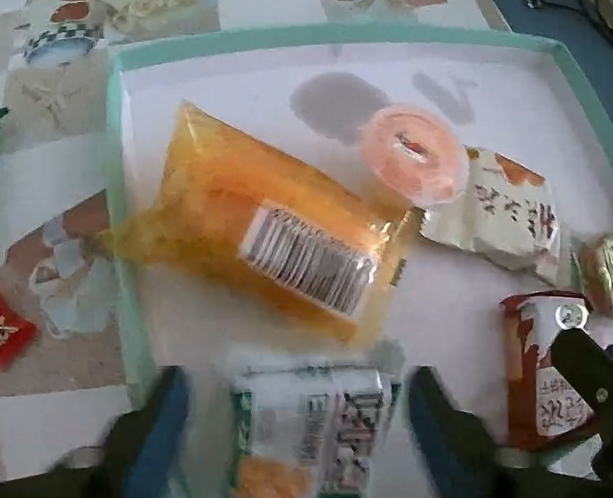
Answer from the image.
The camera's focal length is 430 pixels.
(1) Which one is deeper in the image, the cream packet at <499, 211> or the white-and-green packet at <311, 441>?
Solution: The cream packet is deeper.
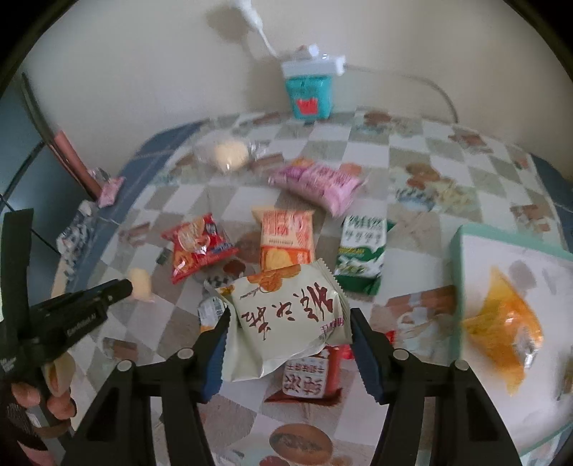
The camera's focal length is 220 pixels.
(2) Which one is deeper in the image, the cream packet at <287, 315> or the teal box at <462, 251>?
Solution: The teal box is deeper.
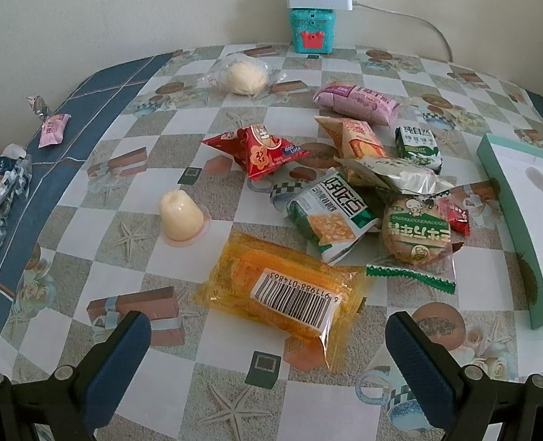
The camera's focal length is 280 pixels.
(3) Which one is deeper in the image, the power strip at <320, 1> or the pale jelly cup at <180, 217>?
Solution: The power strip is deeper.
